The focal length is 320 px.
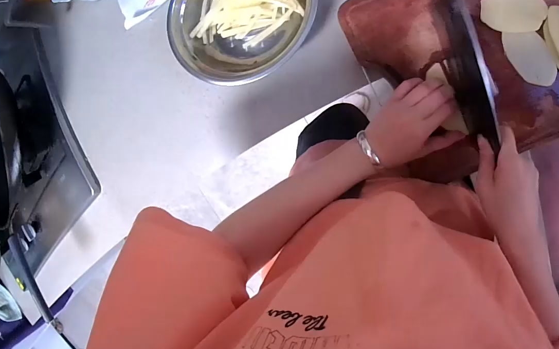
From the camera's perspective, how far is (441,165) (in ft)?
1.175

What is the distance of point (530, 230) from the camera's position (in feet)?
0.758

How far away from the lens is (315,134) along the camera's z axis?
0.596 metres

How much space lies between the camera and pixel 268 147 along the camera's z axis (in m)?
1.348

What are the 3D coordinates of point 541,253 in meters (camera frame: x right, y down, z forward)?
(0.259, 0.075, 0.229)

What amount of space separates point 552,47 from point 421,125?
226 mm

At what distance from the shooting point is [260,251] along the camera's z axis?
33.1cm

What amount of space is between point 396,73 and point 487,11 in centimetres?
14.5

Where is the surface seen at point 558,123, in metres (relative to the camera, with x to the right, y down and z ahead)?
(0.364, -0.085, 0.300)

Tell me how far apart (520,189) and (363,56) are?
22.9cm

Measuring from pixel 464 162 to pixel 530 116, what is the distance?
0.116 metres

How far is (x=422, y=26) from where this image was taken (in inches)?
12.52

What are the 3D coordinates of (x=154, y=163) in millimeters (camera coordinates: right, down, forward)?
(-206, -22, 489)

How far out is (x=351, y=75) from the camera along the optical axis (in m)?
0.380

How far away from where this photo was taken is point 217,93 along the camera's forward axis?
430 mm

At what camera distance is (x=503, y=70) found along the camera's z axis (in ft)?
0.996

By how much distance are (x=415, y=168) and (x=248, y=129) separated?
0.231 metres
